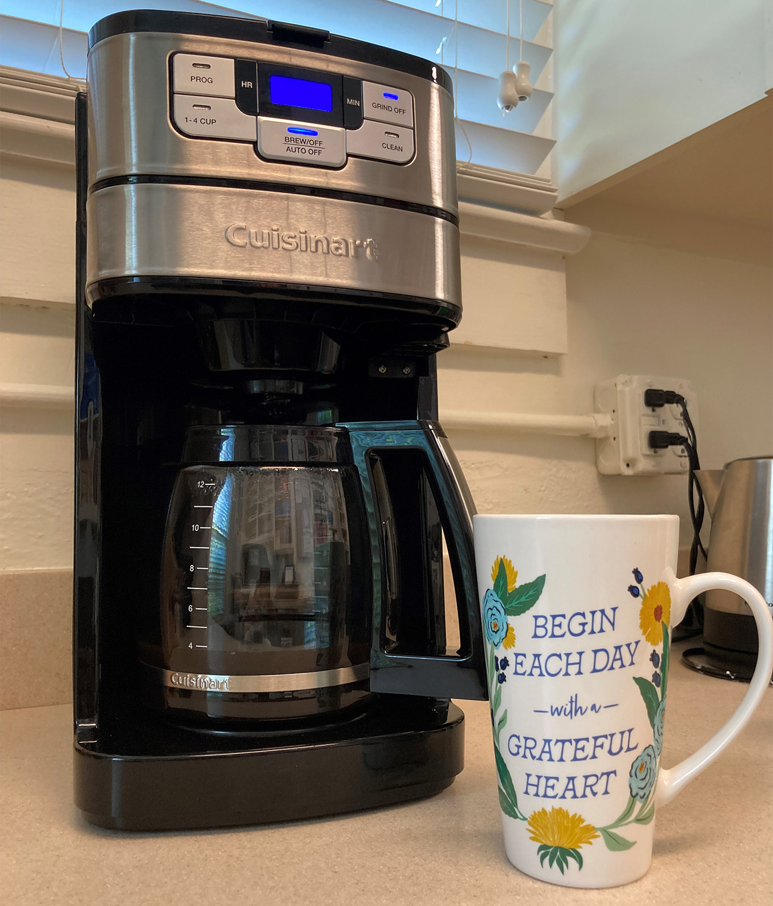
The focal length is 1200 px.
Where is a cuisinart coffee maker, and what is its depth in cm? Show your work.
Pixel: (264, 429)
Edges: (257, 23), (270, 816)
Apparent span = √((270 − 257)² + (816 − 23)²) = 793 px
True span ≈ 44.3 cm
Distance = focal length × true span / apparent span = 1200 × 44.3 / 793 = 67.0 cm
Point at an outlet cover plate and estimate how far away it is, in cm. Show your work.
Pixel: (640, 425)
Edges: (634, 474), (648, 374)
Apparent span = √((648 − 634)² + (474 − 374)²) = 101 px
True span ≈ 9.1 cm
Distance = focal length × true span / apparent span = 1200 × 9.1 / 101 = 108.1 cm
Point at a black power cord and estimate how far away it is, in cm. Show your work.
Pixel: (693, 491)
Edges: (672, 392), (700, 630)
Apparent span = √((700 − 672)² + (630 − 392)²) = 240 px
True span ≈ 21.9 cm
Distance = focal length × true span / apparent span = 1200 × 21.9 / 240 = 109.5 cm
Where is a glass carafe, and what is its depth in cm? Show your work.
Pixel: (263, 577)
Edges: (252, 719), (276, 428)
Apparent span = √((276 − 252)² + (719 − 428)²) = 292 px
True span ≈ 16.5 cm
Distance = focal length × true span / apparent span = 1200 × 16.5 / 292 = 67.8 cm
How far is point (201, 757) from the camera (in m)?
0.636
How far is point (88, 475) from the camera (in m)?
0.683
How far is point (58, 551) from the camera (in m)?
0.873
